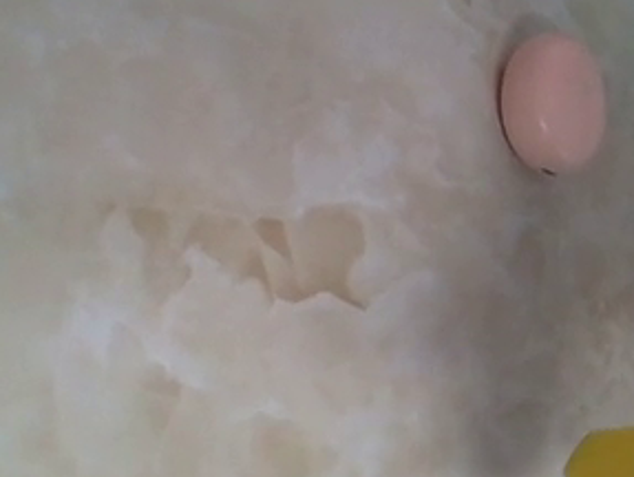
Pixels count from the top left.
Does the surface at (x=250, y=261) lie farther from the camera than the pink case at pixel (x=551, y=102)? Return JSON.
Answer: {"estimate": false}
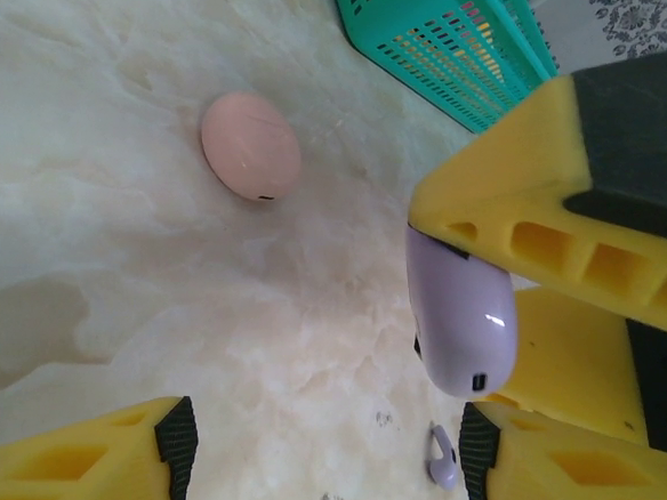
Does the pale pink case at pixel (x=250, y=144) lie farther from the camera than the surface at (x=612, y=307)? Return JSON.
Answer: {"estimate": true}
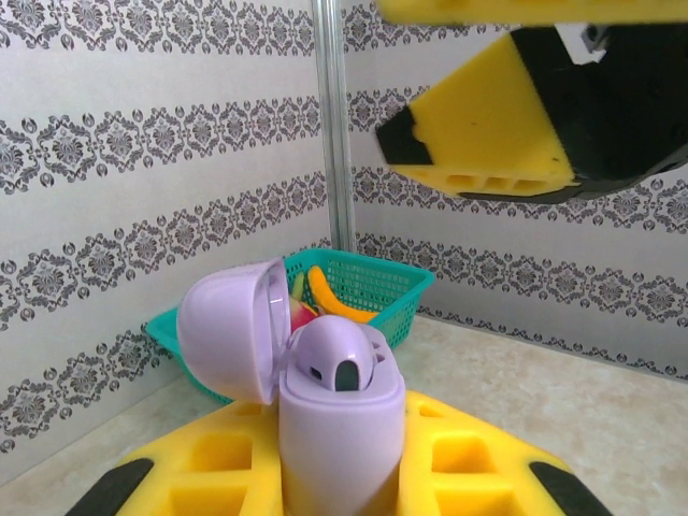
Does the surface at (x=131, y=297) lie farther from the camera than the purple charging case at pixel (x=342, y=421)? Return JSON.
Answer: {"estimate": true}
